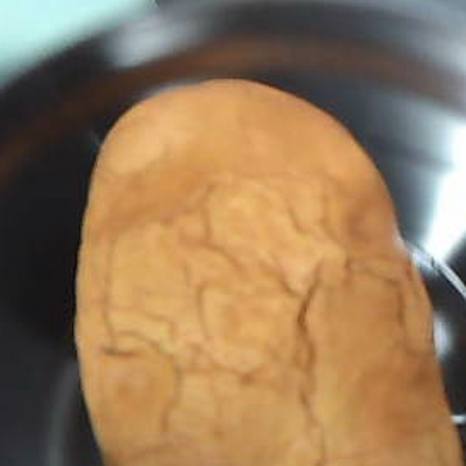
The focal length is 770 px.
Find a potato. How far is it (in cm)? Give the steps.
Location: (269, 394)
Opposite edges: (97, 435), (437, 362)
Size in the image = √((437 - 97)² + (435 - 362)²) = 348 px
Physical size ≈ 4.7 cm
Depth = focal length × physical size / size in the image = 770 × 4.7 / 348 = 10.4 cm
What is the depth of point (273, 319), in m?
0.098
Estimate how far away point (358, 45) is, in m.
0.152
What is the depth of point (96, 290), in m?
0.105
